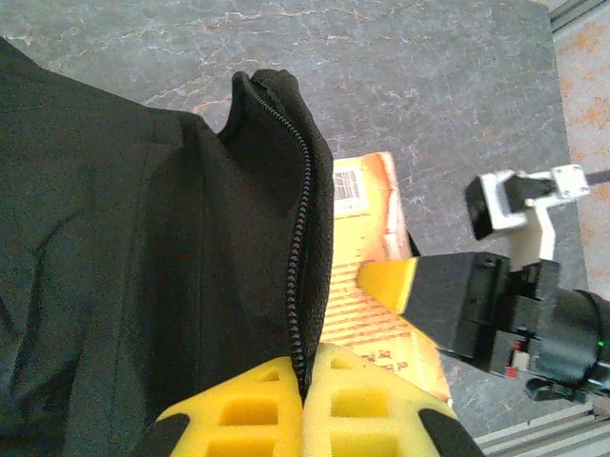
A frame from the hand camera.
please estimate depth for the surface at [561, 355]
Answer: 205 mm
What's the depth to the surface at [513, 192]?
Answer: 236 mm
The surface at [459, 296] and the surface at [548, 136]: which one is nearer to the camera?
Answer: the surface at [459, 296]
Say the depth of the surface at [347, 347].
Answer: 233 mm
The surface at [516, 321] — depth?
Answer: 192 mm
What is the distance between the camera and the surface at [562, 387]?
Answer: 216 mm
